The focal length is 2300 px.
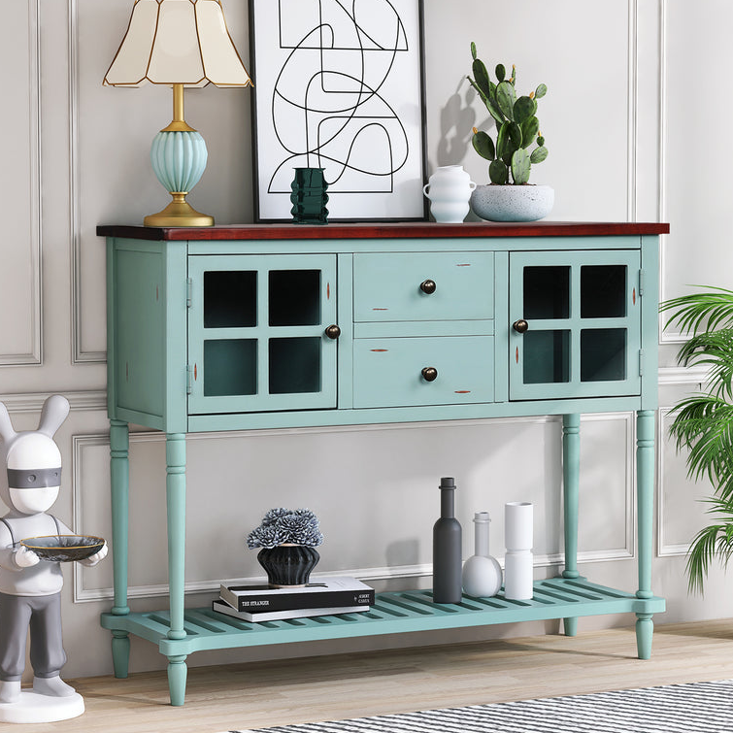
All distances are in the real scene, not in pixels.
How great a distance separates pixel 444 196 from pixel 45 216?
105 cm

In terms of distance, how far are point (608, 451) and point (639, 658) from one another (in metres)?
0.84

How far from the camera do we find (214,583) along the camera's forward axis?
6092mm

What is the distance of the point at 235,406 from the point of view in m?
5.26

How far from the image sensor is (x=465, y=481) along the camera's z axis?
6505mm

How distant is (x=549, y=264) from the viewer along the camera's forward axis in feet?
18.7

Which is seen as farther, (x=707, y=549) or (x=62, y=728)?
(x=707, y=549)

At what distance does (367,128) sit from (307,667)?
145 centimetres

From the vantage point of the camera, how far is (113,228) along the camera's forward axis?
5643 millimetres

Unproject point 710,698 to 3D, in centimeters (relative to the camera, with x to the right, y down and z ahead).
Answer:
(82, 79, 551)

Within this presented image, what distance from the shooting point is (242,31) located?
19.7ft

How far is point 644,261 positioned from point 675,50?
3.77 feet

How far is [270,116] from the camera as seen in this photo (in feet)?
19.7

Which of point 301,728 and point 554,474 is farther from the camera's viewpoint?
point 554,474

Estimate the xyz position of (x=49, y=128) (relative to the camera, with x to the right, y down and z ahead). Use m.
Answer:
(-0.79, -0.59, 5.72)

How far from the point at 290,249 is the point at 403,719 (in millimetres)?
1105

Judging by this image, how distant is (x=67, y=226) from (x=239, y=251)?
0.71 metres

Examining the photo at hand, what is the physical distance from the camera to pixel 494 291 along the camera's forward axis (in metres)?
5.64

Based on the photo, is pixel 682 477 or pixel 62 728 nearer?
pixel 62 728

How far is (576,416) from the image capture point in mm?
6547

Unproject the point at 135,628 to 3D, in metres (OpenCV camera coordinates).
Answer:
(-0.57, 0.65, 5.68)
